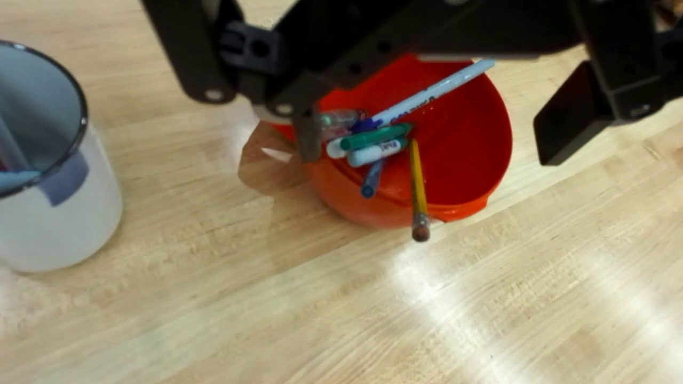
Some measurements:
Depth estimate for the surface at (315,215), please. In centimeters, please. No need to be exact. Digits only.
29
